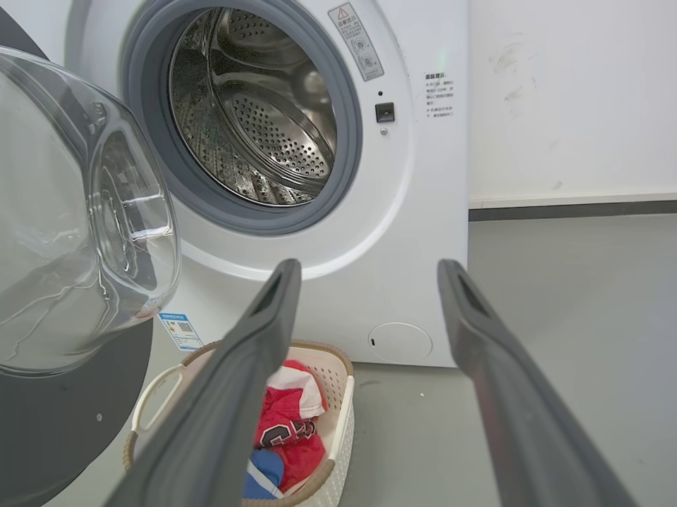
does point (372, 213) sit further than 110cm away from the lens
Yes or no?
No
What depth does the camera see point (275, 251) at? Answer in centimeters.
About 58.0cm
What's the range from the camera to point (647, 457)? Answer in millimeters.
About 461mm
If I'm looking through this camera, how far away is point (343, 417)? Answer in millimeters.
About 434mm
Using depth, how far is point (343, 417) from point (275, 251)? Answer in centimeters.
About 27.8cm
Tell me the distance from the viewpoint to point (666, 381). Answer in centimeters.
About 54.1cm
